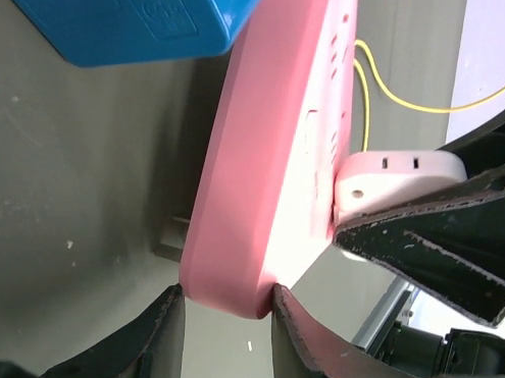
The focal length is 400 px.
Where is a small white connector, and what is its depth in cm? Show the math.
Pixel: (375, 181)
Edge pixels: (334, 192), (453, 154)
Size in the image = √((453 − 334)² + (192 − 154)²) = 125 px
Physical size ≈ 5.5 cm
Distance = focal length × physical size / size in the image = 400 × 5.5 / 125 = 17.6 cm
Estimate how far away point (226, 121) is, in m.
0.13
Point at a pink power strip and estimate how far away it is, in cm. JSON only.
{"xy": [262, 225], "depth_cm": 12.9}
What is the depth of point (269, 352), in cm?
26.3
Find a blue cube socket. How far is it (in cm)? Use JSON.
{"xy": [92, 32], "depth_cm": 9.7}
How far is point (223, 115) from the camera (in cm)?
13.2
